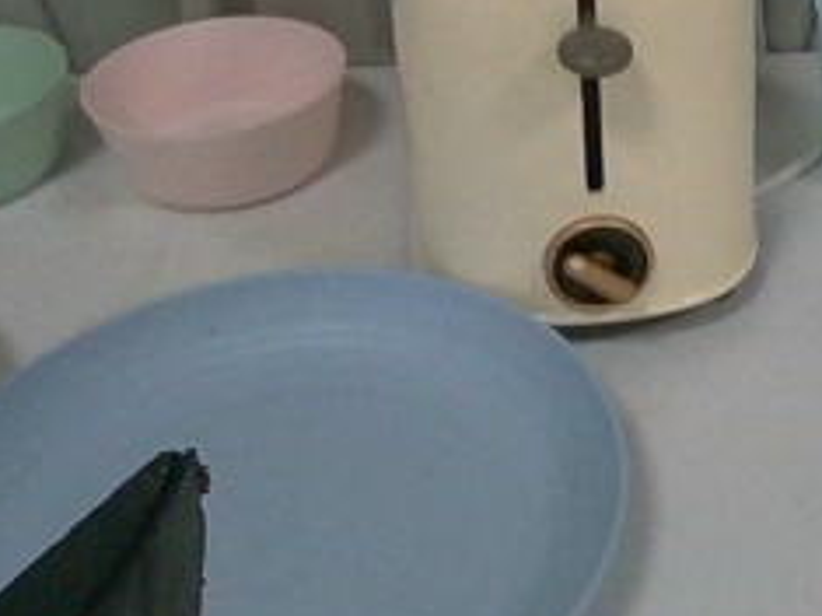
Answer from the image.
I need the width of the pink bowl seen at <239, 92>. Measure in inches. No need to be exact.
4 in
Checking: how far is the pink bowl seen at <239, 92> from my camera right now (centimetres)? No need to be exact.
68 cm
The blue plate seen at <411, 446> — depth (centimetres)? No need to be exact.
48 cm
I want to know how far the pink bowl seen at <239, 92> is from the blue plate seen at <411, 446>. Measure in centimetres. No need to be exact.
27 cm
